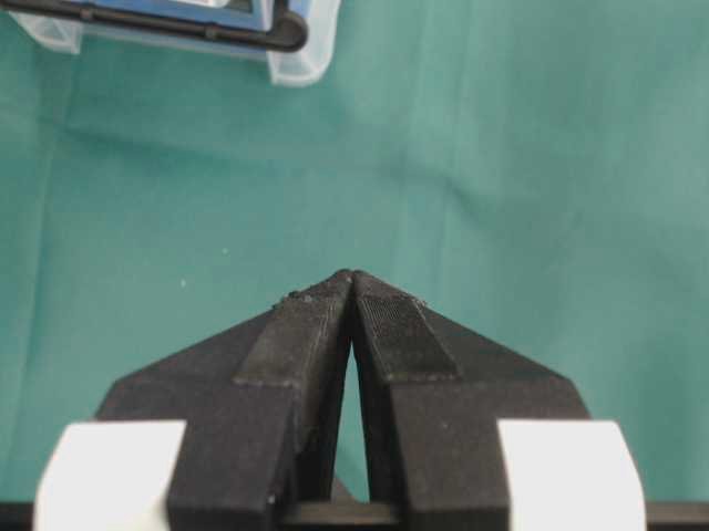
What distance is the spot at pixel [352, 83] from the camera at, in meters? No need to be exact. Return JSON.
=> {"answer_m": 0.46}
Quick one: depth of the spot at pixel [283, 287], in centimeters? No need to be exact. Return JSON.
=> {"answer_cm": 45}
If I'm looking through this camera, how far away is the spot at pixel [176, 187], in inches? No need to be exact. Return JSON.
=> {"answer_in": 17}
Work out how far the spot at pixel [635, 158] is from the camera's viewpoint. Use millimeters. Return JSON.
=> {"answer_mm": 481}
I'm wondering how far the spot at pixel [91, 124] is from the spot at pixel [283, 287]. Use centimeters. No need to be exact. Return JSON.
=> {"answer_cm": 16}
